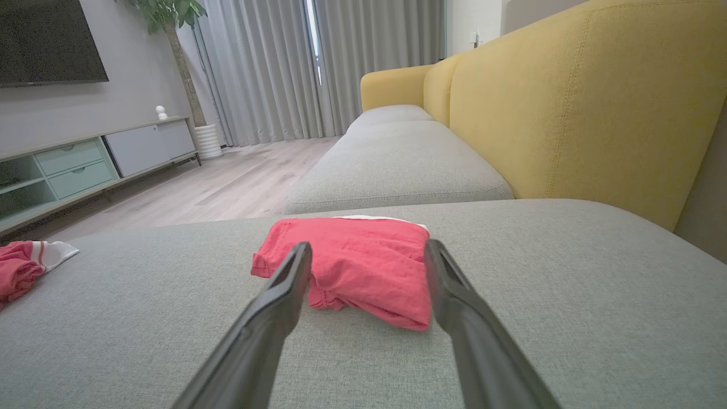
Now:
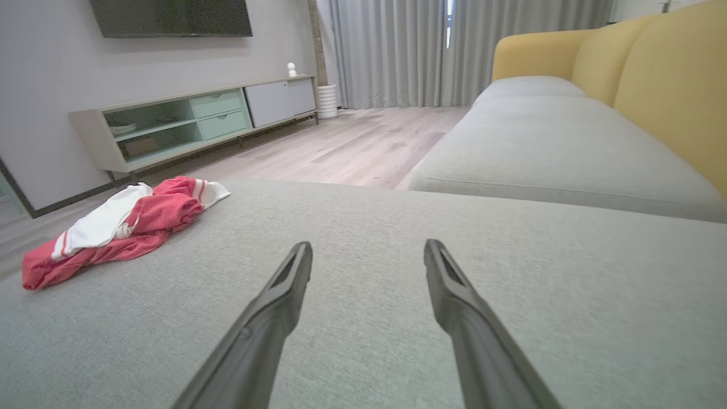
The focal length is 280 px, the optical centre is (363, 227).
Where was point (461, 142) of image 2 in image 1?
[323, 168]
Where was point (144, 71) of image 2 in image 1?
out of view
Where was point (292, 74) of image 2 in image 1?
[162, 117]
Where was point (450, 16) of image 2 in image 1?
[317, 56]
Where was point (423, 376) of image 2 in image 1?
hidden
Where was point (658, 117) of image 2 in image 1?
[471, 130]
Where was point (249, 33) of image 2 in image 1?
[103, 78]
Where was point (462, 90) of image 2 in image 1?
[341, 121]
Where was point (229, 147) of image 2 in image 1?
[93, 203]
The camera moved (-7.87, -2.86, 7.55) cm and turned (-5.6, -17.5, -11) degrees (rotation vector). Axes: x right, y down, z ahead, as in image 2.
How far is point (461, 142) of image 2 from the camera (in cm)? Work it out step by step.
In image 1: (323, 168)
Lens distortion: small
With the camera's turn undone = (323, 168) rotated by (5.6, 17.5, 11) degrees = (424, 140)
Shift in x = 424 - 461 = -37 px
Pixels from centre = 424 - 363 = 61 px
Depth = (focal length · move right - pixels from centre · move ahead) / shift = (280 · (-7.87) - 61 · 7.55) / (-37) = (-2203.6 - 460.55) / (-37) = -2664.15 / (-37) = 72.0 cm
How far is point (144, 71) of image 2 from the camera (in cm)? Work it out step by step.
In image 1: out of view, so can't triangulate
Depth by eye ≈ 186.4 cm
